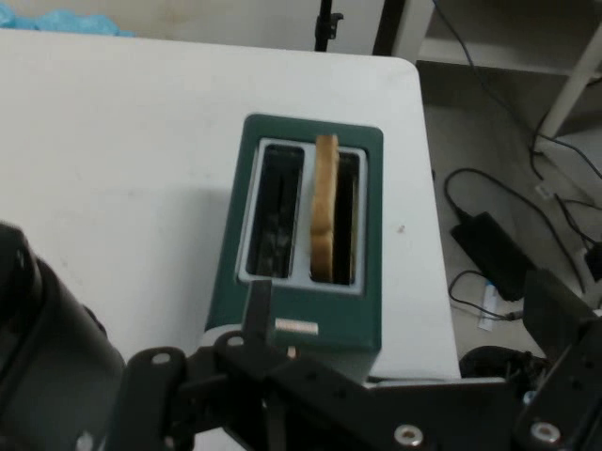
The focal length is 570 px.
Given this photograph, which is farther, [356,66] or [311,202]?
[356,66]

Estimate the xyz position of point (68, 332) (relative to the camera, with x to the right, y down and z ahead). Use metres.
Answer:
(-0.161, 0.074, 0.397)

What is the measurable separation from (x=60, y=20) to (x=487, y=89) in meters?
1.12

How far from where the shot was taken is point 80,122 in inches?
28.10

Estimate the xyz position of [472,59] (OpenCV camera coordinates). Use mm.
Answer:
(418, -406, 1404)

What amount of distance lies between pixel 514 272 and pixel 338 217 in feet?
2.97

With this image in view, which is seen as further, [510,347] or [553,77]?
[553,77]

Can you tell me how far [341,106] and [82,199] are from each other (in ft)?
1.15

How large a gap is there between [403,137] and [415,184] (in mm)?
79

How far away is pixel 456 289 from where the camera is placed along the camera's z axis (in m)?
1.26

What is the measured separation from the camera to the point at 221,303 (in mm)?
412

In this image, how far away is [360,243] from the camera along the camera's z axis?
44.3 centimetres

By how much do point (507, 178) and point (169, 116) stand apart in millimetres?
1017

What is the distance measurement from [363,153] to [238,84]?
0.35 metres

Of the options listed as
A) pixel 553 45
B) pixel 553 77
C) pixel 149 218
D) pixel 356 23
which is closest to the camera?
pixel 149 218

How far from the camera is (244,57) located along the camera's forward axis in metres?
0.81

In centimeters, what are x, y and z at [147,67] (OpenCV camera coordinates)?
(-21.0, -21.5, 78.0)

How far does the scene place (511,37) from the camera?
1.47 metres

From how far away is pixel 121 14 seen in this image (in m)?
1.18

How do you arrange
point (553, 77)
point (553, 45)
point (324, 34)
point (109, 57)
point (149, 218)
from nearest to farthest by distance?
point (149, 218) → point (109, 57) → point (324, 34) → point (553, 45) → point (553, 77)

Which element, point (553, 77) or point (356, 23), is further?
point (553, 77)

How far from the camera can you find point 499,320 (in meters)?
1.23

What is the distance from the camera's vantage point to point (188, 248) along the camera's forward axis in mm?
623
